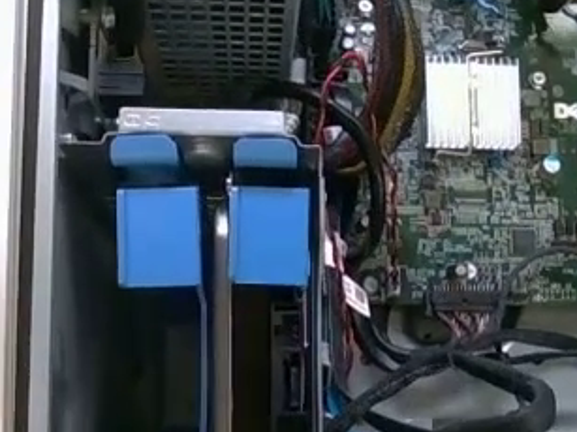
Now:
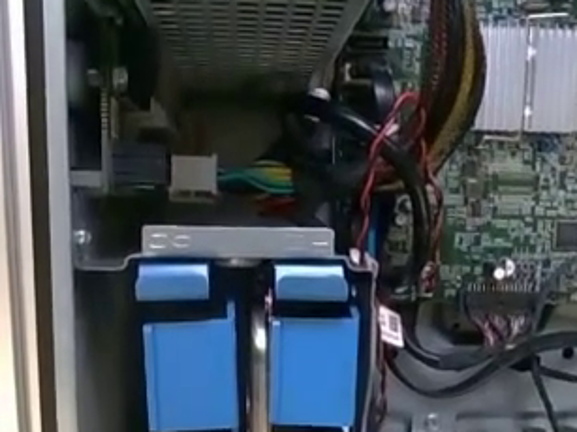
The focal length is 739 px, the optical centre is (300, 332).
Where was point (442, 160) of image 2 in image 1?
[395, 142]
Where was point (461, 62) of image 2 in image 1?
[402, 53]
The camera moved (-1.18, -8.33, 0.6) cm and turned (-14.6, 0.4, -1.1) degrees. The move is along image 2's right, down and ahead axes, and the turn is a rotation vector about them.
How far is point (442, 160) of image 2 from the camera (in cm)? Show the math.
Match in image 1: (395, 142)
Lens distortion: small
Corrected for the turn = (395, 142) rotated by (14.6, -0.4, 1.1) degrees = (406, -76)
Disparity in y = -76 - 160 = -236 px
Pixels from centre = -76 - 332 = -408 px
Depth = (focal length * move down - pixels from centre * move ahead) / disparity = (739 * (-8.33) - (-408) * 0.6) / (-236) = (-6155.87 - (-244.8)) / (-236) = -5911.07 / (-236) = 25.0 cm
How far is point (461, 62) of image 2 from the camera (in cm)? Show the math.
Match in image 1: (402, 53)
Lens distortion: small
Corrected for the turn = (402, 53) rotated by (14.6, -0.4, 1.1) degrees = (419, -188)
Disparity in y = -188 - 62 = -250 px
Pixels from centre = -188 - 332 = -520 px
Depth = (focal length * move down - pixels from centre * move ahead) / disparity = (739 * (-8.33) - (-520) * 0.6) / (-250) = (-6155.87 - (-312)) / (-250) = -5843.87 / (-250) = 23.4 cm
